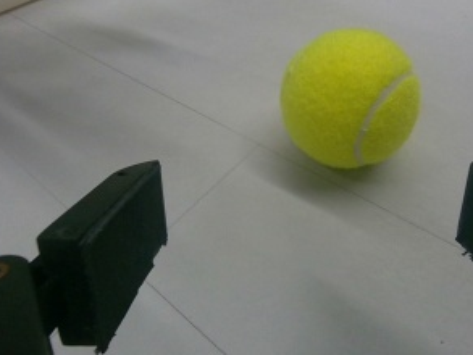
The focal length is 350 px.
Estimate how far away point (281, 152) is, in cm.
19.8
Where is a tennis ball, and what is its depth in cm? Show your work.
Location: (351, 84)
Edges: (350, 29), (350, 167)
Size in the image = 167 − 29 = 138 px
Actual size ≈ 6.1 cm
Depth = focal length × actual size / size in the image = 350 × 6.1 / 138 = 15.5 cm
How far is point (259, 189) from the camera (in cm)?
18.2
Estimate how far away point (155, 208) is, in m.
0.091
